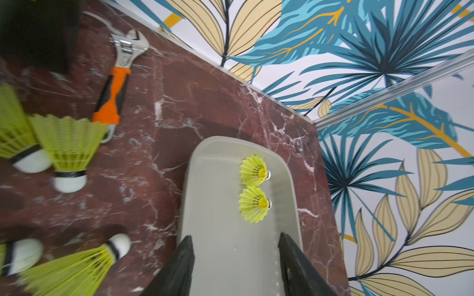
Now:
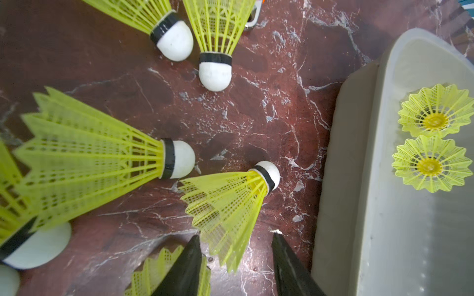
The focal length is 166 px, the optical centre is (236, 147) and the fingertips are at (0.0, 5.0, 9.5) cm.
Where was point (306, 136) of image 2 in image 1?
[163, 204]
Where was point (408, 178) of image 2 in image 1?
[249, 215]
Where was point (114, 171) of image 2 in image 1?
out of view
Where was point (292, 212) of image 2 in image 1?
[153, 268]
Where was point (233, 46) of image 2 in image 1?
[86, 163]
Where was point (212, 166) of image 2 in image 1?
[67, 250]
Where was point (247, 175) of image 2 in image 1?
[87, 254]
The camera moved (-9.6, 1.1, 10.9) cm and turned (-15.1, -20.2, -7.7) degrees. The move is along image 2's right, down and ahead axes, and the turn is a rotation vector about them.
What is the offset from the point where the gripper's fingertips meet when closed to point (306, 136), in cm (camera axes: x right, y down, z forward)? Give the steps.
Same point in image 1: (163, 204)
Lens distortion: small
Without the rotation = (163, 204) rotated by (15.1, 20.2, 7.7) degrees = (224, 150)
Shift in x = 224 − 306 = -82 px
Pixels from centre = 224 − 236 = -12 px
Depth = (focal length × move right − pixels from centre × move ahead) / shift = (166 × (-9.6) − (-12) × 10.9) / (-82) = (-1593.6 − (-130.8)) / (-82) = -1462.8 / (-82) = 17.8 cm
Right of the camera = (x − centre x) × depth / focal length = (306 − 236) × 17.8 / 166 = 7.5 cm
Down from the camera = (y − centre y) × depth / focal length = (136 − 147) × 17.8 / 166 = -1.2 cm
Offset = (right, down, depth) − fingertips = (7.5, -1.2, 17.8) − (0.0, 5.0, 9.5) = (7.5, -6.2, 8.3) cm
Between the fingers? no
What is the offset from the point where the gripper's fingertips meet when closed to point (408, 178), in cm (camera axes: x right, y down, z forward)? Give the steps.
Same point in image 1: (249, 215)
Lens distortion: small
Without the rotation = (249, 215) rotated by (15.1, 20.2, 7.7) degrees = (302, 176)
Shift in x = 302 − 408 = -106 px
Pixels from centre = 302 − 236 = 66 px
Depth = (focal length × move right − pixels from centre × move ahead) / shift = (166 × (-9.6) − 66 × 10.9) / (-106) = (-1593.6 − 719.4) / (-106) = -2313 / (-106) = 21.8 cm
Right of the camera ≈ 22.6 cm
Down from the camera ≈ 3.8 cm
Offset = (right, down, depth) − fingertips = (22.6, 3.8, 21.8) − (0.0, 5.0, 9.5) = (22.6, -1.2, 12.3) cm
Between the fingers? no
